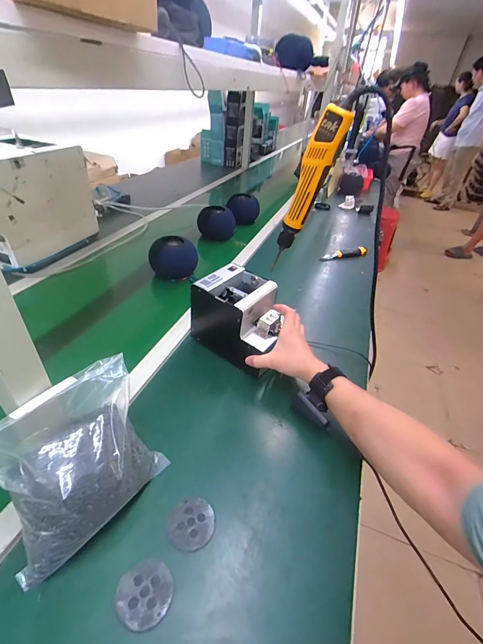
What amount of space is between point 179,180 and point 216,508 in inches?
84.57

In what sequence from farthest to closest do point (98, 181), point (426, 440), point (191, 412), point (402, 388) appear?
point (98, 181) > point (402, 388) > point (191, 412) > point (426, 440)

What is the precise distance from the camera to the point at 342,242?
1.238 meters

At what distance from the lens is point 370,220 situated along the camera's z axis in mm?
1400

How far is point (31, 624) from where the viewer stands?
324 millimetres

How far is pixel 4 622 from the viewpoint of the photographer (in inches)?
12.70

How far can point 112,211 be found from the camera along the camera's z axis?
1206 mm

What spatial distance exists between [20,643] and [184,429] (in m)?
0.276

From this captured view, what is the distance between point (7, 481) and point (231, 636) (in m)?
0.285

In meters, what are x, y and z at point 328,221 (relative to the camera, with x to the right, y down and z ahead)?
(0.383, -0.444, 1.373)

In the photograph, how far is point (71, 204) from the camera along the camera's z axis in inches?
35.53

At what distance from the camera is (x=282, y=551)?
396 millimetres

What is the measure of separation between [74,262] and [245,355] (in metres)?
0.672

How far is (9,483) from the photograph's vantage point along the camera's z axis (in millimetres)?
319

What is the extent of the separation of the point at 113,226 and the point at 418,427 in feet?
3.702

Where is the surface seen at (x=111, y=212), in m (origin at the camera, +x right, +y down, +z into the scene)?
(-0.503, -0.423, 1.201)

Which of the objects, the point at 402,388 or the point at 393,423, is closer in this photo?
the point at 393,423

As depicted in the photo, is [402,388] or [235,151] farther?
[235,151]

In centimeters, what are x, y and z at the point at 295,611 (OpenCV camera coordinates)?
(6.2, 33.0, 35.4)

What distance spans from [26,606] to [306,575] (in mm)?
315

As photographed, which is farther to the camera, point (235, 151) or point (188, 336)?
point (235, 151)

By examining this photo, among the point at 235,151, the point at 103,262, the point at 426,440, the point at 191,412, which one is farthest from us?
the point at 235,151

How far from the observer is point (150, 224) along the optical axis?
1.140 meters
